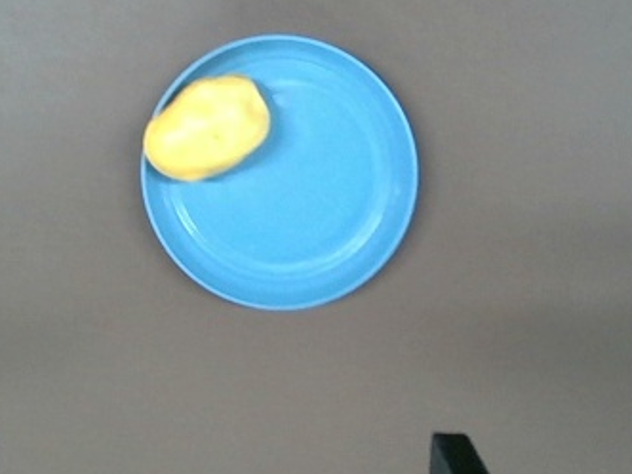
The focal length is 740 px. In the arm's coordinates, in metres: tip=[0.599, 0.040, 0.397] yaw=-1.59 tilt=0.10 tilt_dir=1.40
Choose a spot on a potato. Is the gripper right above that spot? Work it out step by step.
Potato: pixel (204, 128)
Spot straight below the gripper: (299, 206)
Gap right in the picture ≈ -0.062 m
Gap up in the picture ≈ 0.061 m
Picture right, in the arm's axes = (cos(yaw), sin(yaw)) = (cos(-1.59), sin(-1.59)) = (-0.019, -1.000)
Picture up, in the arm's axes = (-sin(yaw), cos(yaw)) = (1.000, -0.019)
Move = gap right × picture right + gap up × picture up = -0.062 × (-0.019, -1.000) + 0.061 × (1.000, -0.019) = (0.062, 0.061) m
Goal = tip + move = (0.599, 0.040) + (0.062, 0.061) = (0.661, 0.101) m
Length of the move = √(0.062² + 0.061²) = 0.087 m
Lined up (within 0.02 m)? 0.087 ≥ 0.02, so no
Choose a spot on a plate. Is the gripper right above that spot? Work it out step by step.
Plate: pixel (324, 214)
Spot straight below the gripper: (299, 206)
Gap right in the picture ≈ 0.019 m
Gap up in the picture ≈ -0.006 m
Picture right, in the arm's axes = (cos(yaw), sin(yaw)) = (cos(-1.59), sin(-1.59)) = (-0.019, -1.000)
Picture up, in the arm's axes = (-sin(yaw), cos(yaw)) = (1.000, -0.019)
Move = gap right × picture right + gap up × picture up = 0.019 × (-0.019, -1.000) + (-0.006) × (1.000, -0.019) = (-0.006, -0.019) m
Goal = tip + move = (0.599, 0.040) + (-0.006, -0.019) = (0.593, 0.021) m
Length of the move = √((-0.006)² + (-0.019)²) = 0.01992 m
Lined up (within 0.02 m)? 0.01992 < 0.02, so yes
